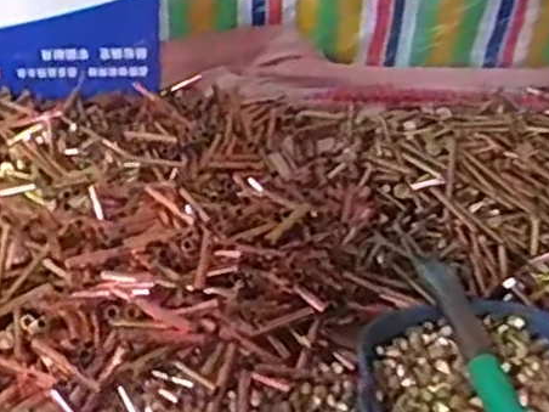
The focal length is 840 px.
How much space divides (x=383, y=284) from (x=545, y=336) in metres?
0.20

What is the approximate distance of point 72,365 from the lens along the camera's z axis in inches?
30.95

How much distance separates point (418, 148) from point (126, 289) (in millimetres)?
484

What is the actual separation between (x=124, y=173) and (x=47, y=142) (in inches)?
4.37

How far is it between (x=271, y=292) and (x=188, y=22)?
70.3 centimetres

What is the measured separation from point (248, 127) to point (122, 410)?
58.0 centimetres

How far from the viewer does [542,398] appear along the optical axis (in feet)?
2.51

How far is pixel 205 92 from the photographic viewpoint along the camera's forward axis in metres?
1.37

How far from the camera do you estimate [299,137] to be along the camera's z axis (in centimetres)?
128.5

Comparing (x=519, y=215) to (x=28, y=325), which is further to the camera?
(x=519, y=215)

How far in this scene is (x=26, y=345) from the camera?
0.81 meters

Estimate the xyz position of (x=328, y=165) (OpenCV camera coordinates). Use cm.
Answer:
(7.2, -5.5, 116.5)

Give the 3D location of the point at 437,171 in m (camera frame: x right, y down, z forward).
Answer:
(0.200, -0.043, 1.073)

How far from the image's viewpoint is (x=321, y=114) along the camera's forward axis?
1.31m

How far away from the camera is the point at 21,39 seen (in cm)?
122.4

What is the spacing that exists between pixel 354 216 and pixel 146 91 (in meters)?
0.44

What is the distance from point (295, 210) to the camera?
100.0cm

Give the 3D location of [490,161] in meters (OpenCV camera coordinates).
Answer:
(0.278, -0.059, 1.137)

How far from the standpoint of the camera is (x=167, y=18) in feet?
4.74
